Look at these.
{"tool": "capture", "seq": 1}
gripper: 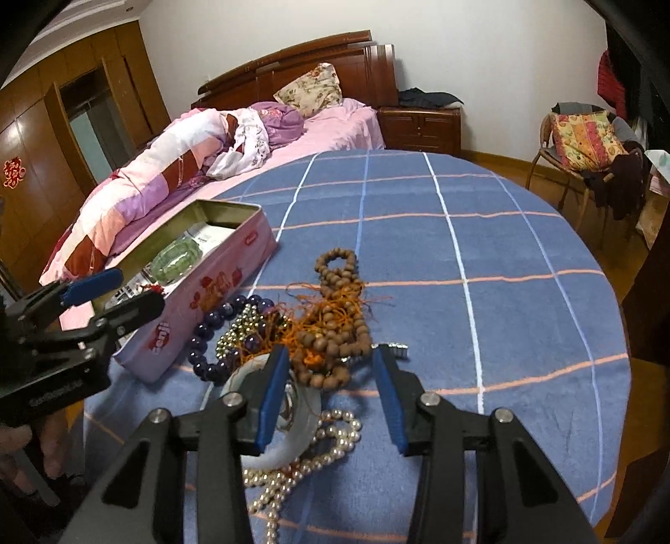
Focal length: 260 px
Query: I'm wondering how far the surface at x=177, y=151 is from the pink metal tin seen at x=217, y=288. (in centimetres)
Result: Approx. 91.6 cm
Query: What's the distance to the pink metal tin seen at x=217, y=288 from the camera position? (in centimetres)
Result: Approx. 21.6 cm
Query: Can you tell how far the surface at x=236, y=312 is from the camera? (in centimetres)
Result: Approx. 21.4 cm
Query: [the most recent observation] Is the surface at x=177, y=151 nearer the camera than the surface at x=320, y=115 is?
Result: Yes
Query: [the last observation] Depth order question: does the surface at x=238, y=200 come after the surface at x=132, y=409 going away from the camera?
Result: Yes
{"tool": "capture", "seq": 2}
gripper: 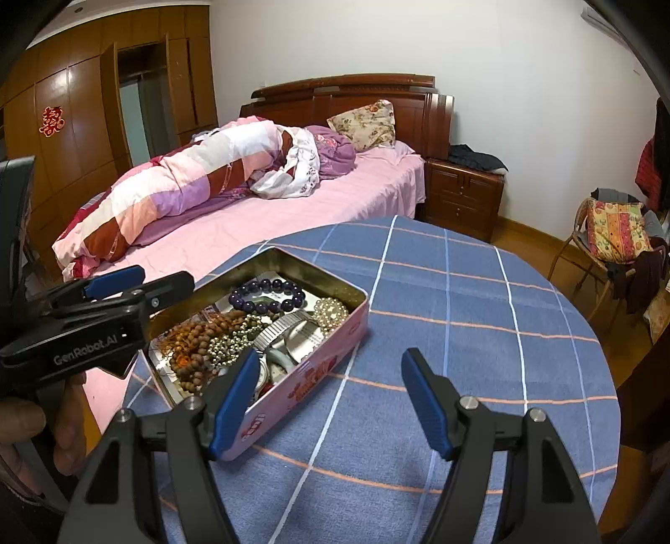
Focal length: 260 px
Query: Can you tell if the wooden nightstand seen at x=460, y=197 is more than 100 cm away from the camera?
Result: Yes
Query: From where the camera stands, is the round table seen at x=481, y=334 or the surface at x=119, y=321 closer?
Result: The surface at x=119, y=321
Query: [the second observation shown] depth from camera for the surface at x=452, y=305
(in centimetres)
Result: Approx. 28.0 cm
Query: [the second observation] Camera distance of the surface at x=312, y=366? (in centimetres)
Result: Approx. 19.8 cm
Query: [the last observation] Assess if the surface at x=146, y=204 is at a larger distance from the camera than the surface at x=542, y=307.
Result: Yes
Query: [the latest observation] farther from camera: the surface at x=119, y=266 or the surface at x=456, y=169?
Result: The surface at x=456, y=169
